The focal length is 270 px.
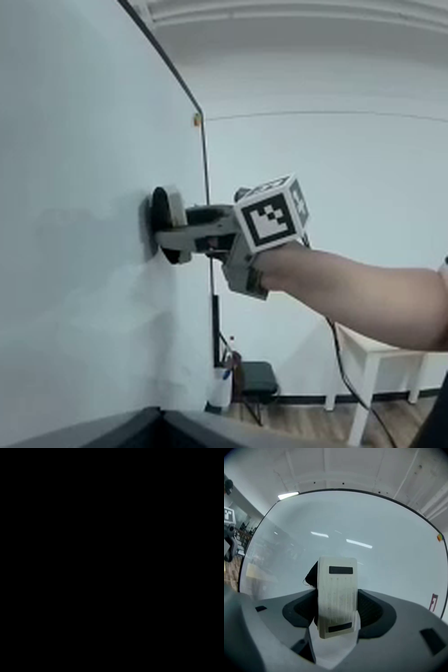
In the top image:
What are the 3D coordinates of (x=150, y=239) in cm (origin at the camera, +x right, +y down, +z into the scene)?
(-11.0, 2.3, 40.0)

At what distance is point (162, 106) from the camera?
19.96 inches

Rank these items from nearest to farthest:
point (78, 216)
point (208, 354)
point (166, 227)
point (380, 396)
point (78, 216) → point (166, 227) → point (208, 354) → point (380, 396)

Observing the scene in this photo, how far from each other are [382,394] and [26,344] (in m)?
2.40

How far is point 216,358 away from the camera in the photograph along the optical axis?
0.86 metres

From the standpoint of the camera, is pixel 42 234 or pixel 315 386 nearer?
pixel 42 234

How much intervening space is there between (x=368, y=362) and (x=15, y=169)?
166.8 cm

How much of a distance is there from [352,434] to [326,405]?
1.572 feet

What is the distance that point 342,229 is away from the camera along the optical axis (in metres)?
1.91

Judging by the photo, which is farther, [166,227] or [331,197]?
[331,197]

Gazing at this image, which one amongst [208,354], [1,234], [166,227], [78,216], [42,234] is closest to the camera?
[1,234]

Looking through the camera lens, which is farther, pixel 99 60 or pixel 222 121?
pixel 222 121

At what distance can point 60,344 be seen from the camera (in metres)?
0.19

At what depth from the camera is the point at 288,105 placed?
2.00 metres

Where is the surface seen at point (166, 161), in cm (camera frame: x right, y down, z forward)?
(-10.3, -12.0, 50.3)

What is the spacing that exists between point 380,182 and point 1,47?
2171 mm

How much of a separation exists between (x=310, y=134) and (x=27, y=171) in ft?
6.69

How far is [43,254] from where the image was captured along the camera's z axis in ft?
0.60

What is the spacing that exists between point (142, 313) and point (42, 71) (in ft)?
1.03

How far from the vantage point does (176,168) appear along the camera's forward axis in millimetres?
569

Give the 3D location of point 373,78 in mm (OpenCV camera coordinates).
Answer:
(1153, -1110, 1976)

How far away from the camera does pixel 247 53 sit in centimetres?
204.2

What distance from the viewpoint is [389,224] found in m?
1.89
